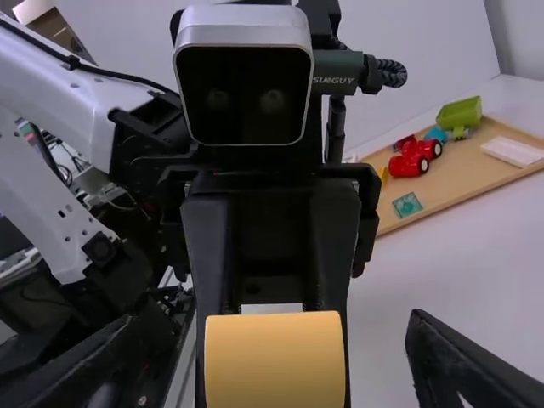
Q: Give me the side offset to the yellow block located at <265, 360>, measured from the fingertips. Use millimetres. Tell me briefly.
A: Around 2 millimeters to the left.
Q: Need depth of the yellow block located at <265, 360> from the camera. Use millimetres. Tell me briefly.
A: Close to 71 millimeters.
